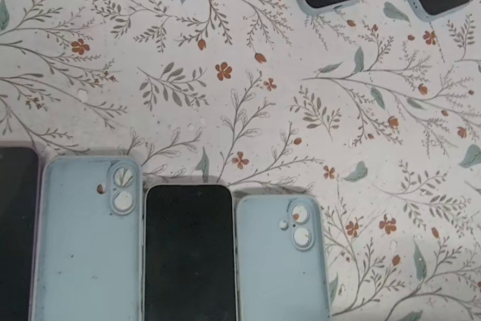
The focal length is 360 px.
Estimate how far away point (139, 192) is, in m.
0.295
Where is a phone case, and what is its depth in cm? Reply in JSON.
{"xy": [282, 271], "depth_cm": 29.9}
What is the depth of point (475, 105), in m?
0.385
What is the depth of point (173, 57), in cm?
33.4
